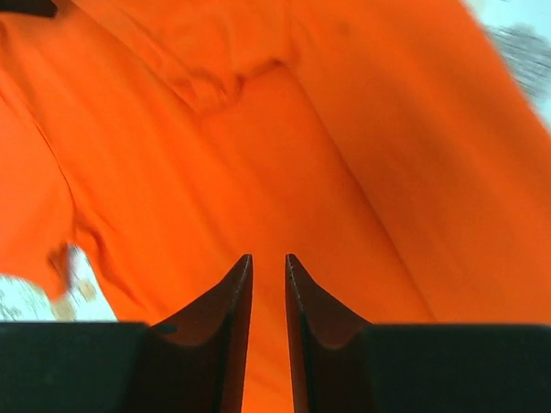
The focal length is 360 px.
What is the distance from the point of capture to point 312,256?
9.47 inches

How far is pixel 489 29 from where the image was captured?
0.634 feet

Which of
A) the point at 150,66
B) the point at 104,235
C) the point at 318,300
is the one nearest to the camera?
the point at 318,300

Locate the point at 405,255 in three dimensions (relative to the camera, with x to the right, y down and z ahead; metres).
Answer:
(0.080, 0.031, 0.223)

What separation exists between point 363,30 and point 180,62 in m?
0.120

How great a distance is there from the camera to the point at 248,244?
25.3 cm

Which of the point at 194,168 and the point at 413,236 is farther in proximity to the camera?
the point at 194,168

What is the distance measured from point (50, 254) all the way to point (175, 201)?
13.8 centimetres

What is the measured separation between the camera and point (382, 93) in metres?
0.211

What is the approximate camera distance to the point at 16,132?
30.4 centimetres

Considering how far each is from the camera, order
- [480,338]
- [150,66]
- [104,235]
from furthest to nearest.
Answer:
1. [104,235]
2. [150,66]
3. [480,338]

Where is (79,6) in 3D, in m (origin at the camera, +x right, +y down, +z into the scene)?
(-0.145, -0.147, 0.264)

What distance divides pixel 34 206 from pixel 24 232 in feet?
0.089

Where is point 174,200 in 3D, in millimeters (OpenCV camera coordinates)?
(-75, -5, 265)

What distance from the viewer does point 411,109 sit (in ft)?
0.678

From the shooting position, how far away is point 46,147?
295mm

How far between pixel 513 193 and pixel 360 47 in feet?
0.388

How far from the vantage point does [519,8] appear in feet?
0.618

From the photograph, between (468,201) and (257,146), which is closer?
(468,201)

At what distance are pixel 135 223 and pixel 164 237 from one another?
0.087ft

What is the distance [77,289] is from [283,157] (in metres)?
0.224

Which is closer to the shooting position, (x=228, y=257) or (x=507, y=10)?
(x=507, y=10)

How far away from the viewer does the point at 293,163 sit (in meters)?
0.234
